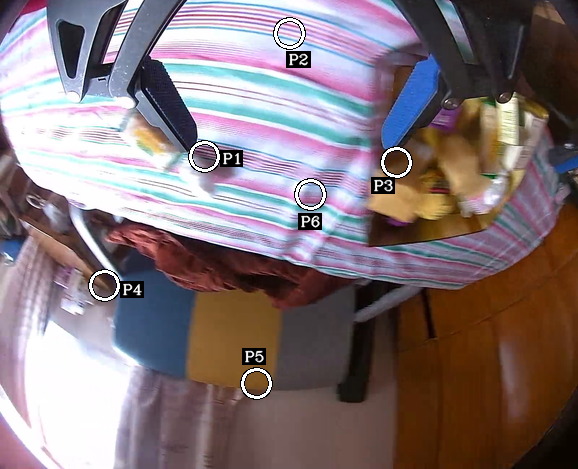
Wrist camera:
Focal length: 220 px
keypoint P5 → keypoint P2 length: 1126 millimetres
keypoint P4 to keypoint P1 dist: 1177 millimetres
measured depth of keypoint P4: 871 millimetres
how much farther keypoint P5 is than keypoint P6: 439 millimetres
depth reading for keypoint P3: 217 millimetres
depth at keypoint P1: 297 millimetres
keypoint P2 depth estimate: 167 millimetres
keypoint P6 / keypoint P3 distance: 152 millimetres
